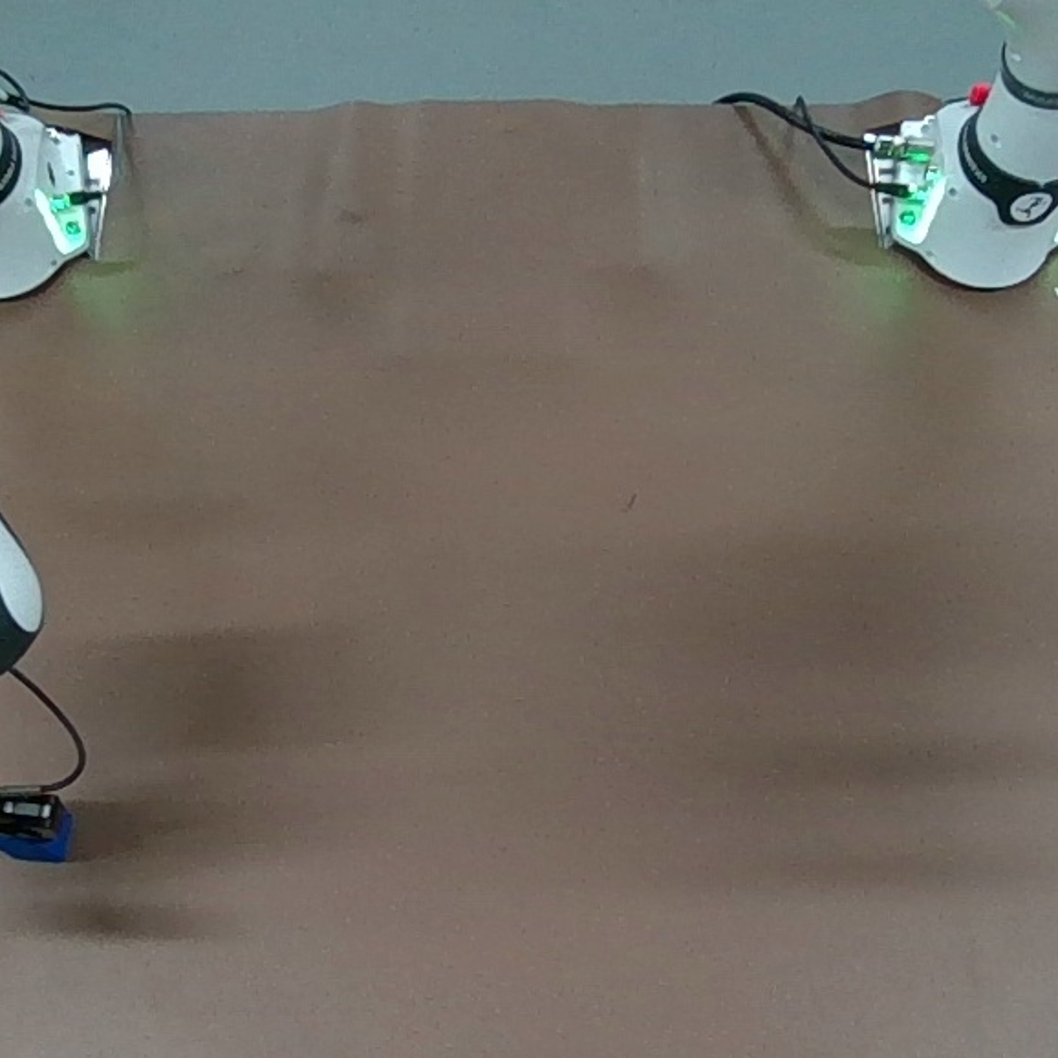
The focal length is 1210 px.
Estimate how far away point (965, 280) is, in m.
1.257
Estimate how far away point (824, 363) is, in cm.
125.0
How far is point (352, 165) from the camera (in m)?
1.334
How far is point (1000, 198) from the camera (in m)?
1.167
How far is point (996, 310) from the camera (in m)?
1.261
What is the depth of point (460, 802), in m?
1.097
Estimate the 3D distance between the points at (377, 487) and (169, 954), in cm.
48.7
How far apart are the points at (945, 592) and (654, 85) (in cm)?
171.6
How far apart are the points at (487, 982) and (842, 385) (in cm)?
69.7
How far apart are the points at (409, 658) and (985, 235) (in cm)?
72.1
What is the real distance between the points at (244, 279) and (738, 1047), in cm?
92.2
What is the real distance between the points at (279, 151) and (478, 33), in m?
1.331
